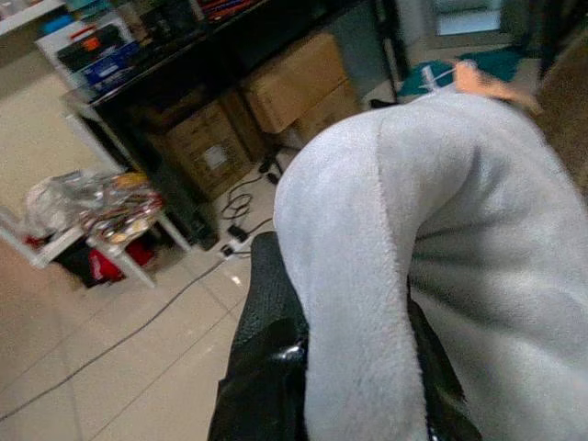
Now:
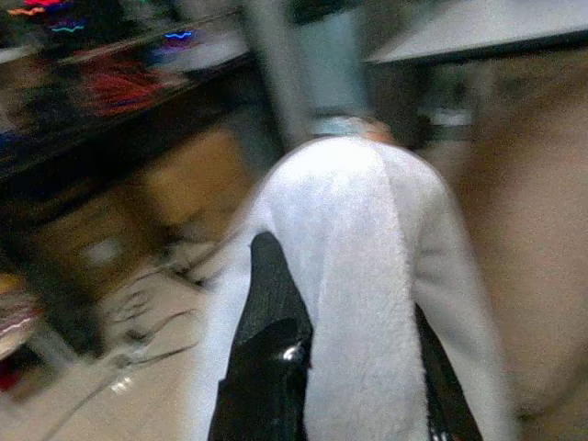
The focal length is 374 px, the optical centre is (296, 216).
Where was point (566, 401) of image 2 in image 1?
out of view
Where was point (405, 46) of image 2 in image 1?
out of view
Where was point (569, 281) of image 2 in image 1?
out of view
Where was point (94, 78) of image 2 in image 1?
out of view
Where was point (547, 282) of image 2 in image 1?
out of view
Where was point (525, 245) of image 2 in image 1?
out of view
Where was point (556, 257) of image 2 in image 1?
out of view
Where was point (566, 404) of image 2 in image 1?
out of view
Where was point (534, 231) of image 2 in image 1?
out of view
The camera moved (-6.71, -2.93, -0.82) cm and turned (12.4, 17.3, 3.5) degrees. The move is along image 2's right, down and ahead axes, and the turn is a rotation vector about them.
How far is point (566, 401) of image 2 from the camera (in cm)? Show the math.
Same point in image 1: out of view, so can't triangulate
Estimated depth ≈ 46.8 cm
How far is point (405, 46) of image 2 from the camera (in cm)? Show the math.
Same point in image 1: out of view, so can't triangulate
Estimated depth ≈ 81.4 cm
